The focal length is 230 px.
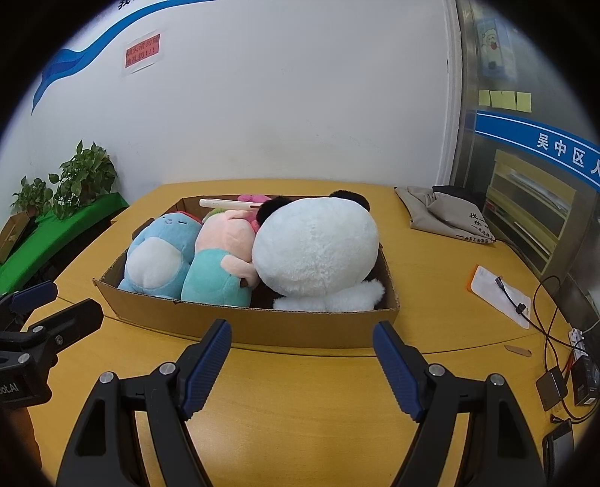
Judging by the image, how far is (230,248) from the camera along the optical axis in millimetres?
291

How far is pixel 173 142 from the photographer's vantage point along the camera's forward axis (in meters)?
0.84

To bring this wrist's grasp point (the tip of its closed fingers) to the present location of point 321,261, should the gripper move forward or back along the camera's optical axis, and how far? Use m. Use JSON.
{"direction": "forward", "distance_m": 0.108}

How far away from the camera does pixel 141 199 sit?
79.9 centimetres

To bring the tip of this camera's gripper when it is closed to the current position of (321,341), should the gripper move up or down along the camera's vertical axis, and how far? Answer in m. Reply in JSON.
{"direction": "down", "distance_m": 0.068}

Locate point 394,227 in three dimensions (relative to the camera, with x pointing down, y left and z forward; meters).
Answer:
(-0.086, -0.252, 0.592)

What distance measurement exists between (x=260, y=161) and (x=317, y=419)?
92.1 cm

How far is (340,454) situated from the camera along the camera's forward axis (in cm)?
17.4

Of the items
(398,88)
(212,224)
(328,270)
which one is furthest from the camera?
(398,88)

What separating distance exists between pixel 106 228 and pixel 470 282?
161.3 centimetres

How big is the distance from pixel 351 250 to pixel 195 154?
0.95 metres

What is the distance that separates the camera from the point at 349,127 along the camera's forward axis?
0.79 meters

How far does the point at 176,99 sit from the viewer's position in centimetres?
72.2

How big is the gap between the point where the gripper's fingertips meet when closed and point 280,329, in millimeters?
148

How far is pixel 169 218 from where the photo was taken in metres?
0.34

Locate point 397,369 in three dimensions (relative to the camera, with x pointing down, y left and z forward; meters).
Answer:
(0.045, -0.039, 0.081)

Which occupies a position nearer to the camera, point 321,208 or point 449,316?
point 321,208

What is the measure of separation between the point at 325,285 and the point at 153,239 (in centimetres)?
27.3

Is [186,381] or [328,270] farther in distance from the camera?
[328,270]

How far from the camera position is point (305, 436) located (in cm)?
19.3

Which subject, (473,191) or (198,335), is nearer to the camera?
(198,335)

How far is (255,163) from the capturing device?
90.4 cm

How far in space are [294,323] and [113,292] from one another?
0.873 feet

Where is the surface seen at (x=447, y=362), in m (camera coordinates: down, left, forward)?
(0.148, -0.209, 0.258)

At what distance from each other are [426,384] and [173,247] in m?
0.36

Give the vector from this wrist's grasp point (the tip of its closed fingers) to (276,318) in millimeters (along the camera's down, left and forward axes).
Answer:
(29, 30, 122)

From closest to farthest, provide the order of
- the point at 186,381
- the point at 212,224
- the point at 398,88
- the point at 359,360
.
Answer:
the point at 186,381
the point at 359,360
the point at 212,224
the point at 398,88
